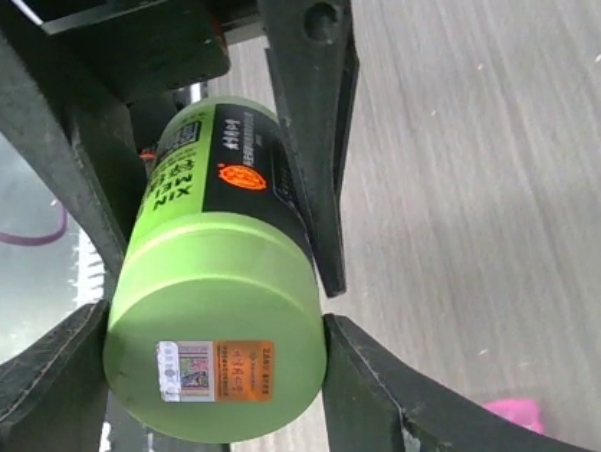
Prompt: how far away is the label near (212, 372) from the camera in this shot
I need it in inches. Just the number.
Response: 5.3

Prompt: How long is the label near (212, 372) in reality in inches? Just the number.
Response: 1.0

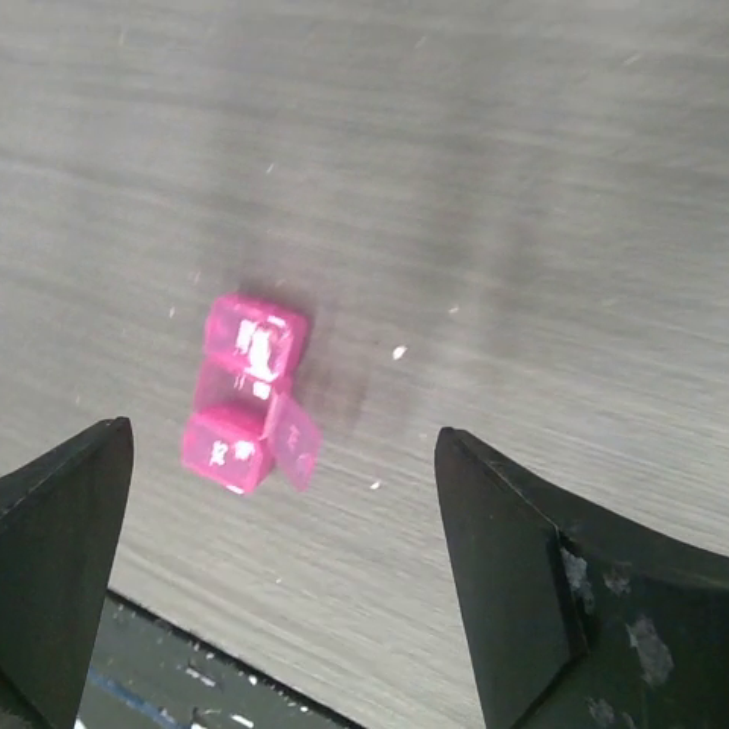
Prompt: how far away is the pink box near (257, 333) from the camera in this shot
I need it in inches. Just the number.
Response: 10.9

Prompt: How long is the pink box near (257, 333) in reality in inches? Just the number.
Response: 1.7

